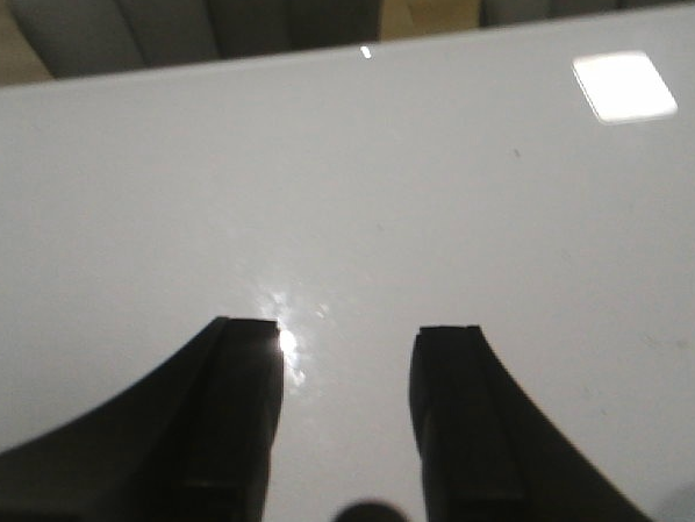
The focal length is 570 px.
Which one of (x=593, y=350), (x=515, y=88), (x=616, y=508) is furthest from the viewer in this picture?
(x=515, y=88)

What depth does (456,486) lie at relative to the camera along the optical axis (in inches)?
2.98

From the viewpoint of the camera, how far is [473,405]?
0.301 ft

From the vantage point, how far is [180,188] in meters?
0.572

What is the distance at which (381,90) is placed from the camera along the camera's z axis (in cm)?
63.8

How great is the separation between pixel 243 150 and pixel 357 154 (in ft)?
0.395

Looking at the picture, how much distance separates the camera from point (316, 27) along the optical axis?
84.9 cm

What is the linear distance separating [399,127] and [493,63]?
0.499ft

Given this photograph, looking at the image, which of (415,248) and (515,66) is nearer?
(415,248)

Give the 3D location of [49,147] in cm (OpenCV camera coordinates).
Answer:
(-31.7, -12.2, 61.2)

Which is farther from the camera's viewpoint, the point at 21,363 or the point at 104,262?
the point at 104,262

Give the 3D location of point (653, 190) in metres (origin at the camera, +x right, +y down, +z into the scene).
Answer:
(0.294, -0.068, 0.543)

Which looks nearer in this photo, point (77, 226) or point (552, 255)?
point (552, 255)

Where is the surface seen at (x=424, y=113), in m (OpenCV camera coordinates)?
(0.085, -0.162, 0.616)

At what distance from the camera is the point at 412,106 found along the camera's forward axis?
62.2 centimetres

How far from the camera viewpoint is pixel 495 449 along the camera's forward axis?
0.082 m

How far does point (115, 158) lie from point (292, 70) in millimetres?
222

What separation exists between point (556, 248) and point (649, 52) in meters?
0.318

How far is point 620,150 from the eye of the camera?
57.3 cm

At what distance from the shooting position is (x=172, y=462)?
80mm

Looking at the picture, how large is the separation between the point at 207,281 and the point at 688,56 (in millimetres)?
595

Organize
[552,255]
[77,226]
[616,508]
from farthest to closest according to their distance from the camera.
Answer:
[77,226], [552,255], [616,508]

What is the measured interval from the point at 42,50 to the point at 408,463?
69.4 centimetres
